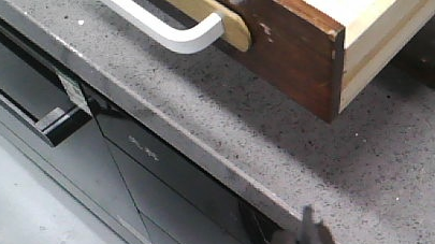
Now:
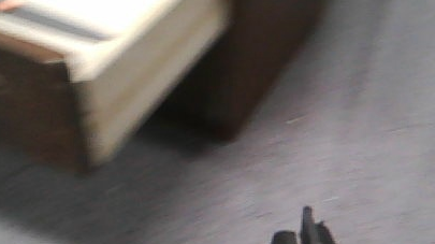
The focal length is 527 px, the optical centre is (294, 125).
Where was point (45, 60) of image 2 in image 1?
[329, 30]
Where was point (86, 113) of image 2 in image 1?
[342, 73]
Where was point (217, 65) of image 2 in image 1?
out of view
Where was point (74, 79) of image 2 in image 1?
[343, 47]
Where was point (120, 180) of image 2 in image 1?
hidden
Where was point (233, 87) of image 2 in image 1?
out of view
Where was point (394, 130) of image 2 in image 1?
out of view
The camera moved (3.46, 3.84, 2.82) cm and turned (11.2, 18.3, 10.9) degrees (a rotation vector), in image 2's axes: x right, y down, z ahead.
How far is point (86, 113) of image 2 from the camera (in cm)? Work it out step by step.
Same point in image 1: (342, 73)
Lens distortion: small
Corrected for the turn = (342, 73) rotated by (-11.2, -18.3, -10.9) degrees = (171, 185)
Parallax in x = 171 − 86 = 85 px
Pixels from centre = 171 − 294 = -123 px
Depth = (focal length × move right − pixels from centre × move ahead) / parallax = (527 × 3.46 − (-123) × 2.82) / 85 = (1823.42 − (-346.86)) / 85 = 2170.28 / 85 = 25.5 cm
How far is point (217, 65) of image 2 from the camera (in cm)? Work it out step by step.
Same point in image 1: out of view, so can't triangulate
Estimated depth ≈ 41.0 cm
